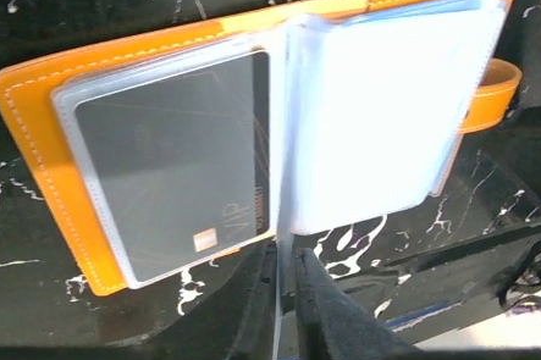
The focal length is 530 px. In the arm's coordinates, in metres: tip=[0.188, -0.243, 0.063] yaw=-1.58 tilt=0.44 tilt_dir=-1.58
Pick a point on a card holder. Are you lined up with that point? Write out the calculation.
Card holder: at (244, 127)
Going straight down, the gripper lands at: (232, 165)
Gap right in the image ≈ 0.005 m
Gap up in the image ≈ 0.015 m
Image right, in the arm's axes = (cos(yaw), sin(yaw)) = (cos(-1.58), sin(-1.58)) = (-0.009, -1.000)
Image up, in the arm's axes = (-sin(yaw), cos(yaw)) = (1.000, -0.009)
Move = gap right × image right + gap up × image up = 0.005 × (-0.009, -1.000) + 0.015 × (1.000, -0.009) = (0.015, -0.005) m
New position = tip + move = (0.188, -0.243) + (0.015, -0.005) = (0.203, -0.248) m
Distance to move = √(0.015² + (-0.005)²) = 0.016 m
Lined up (within 0.02 m)? 0.016 < 0.02, so yes
